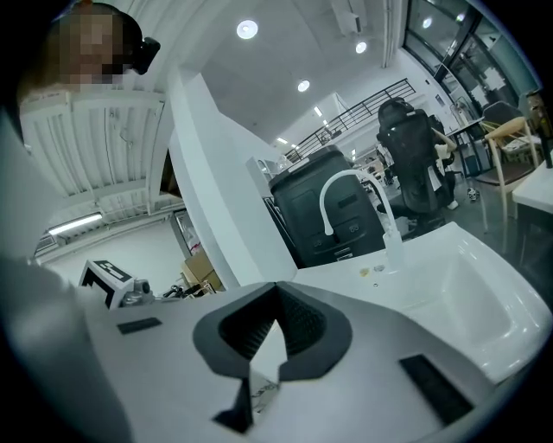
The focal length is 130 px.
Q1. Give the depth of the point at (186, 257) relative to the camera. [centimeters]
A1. 211 cm.

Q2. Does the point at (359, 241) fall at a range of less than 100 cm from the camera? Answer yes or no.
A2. Yes.

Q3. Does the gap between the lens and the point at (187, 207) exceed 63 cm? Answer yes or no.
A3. Yes.

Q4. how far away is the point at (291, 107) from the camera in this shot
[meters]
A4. 4.33 m.

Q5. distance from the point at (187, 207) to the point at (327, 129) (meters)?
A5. 5.71 m.

